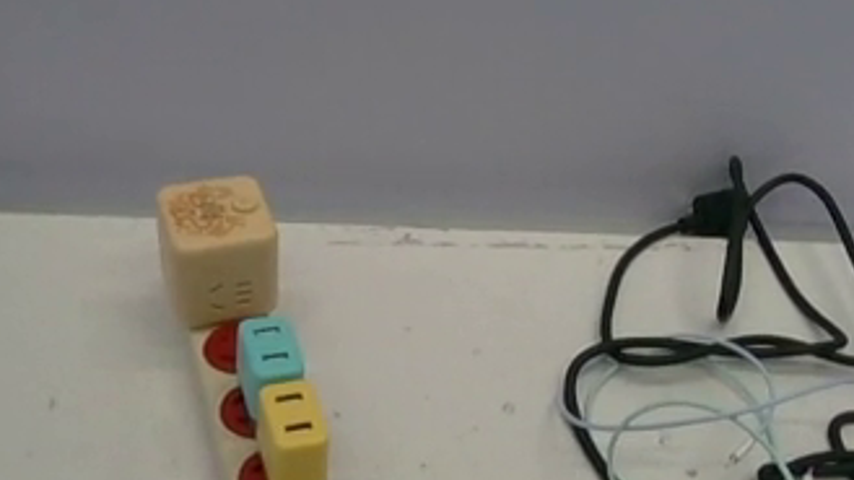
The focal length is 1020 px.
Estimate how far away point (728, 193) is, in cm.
70.4
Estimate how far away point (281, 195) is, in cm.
69.0
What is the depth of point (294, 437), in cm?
45.0
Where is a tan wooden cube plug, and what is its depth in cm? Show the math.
Location: (216, 227)
Edge pixels: (212, 179), (227, 321)
Span in the image = √((227 − 212)² + (321 − 179)²) = 143 px
Physical span ≈ 7.6 cm
Distance = focal length × physical span ÷ span in the image = 1020 × 7.6 ÷ 143 = 54.2 cm
